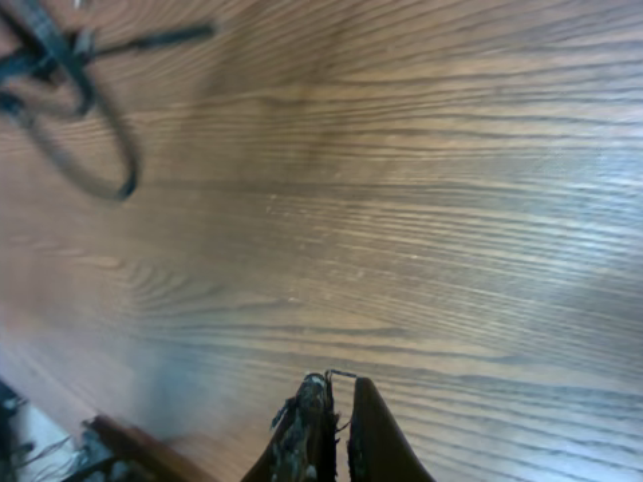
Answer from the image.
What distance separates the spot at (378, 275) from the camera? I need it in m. 0.286 metres
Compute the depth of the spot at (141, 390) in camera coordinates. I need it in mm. 493 millimetres
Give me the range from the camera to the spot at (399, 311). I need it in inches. 10.9 inches
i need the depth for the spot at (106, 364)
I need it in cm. 54.6 centimetres
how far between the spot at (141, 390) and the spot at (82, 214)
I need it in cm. 23.7 centimetres
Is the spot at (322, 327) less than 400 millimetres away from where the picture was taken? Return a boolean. true
